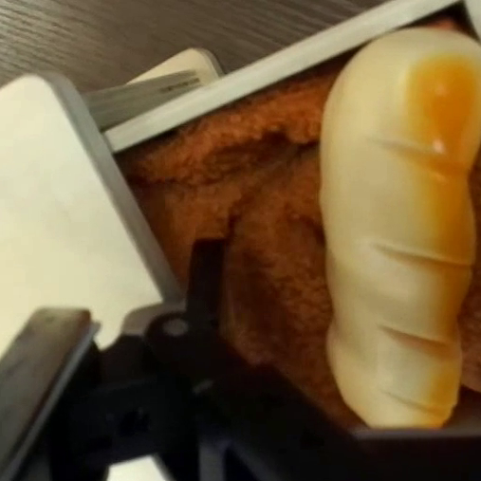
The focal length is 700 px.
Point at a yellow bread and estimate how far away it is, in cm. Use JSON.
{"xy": [405, 112], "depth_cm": 13.8}
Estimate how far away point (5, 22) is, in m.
0.276
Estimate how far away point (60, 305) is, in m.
0.167
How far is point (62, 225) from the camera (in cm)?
16.2
